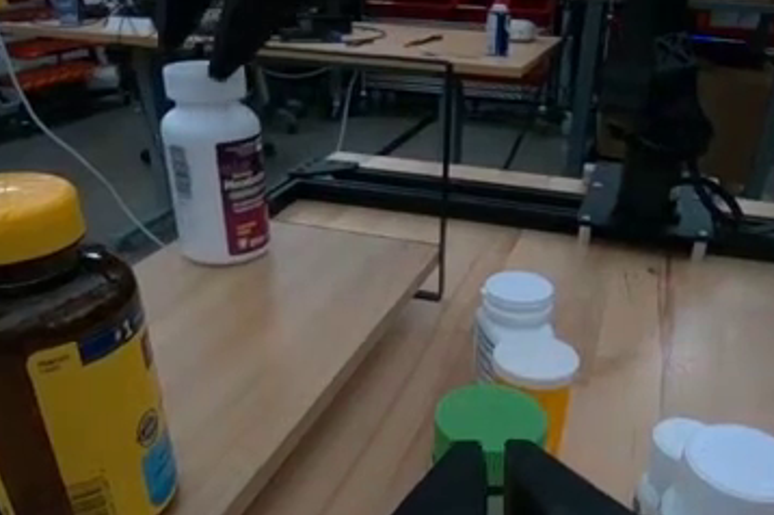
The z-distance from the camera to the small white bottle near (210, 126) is 44.6 cm.
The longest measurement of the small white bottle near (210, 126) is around 13.1 cm.
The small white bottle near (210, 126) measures 6.4 cm across.
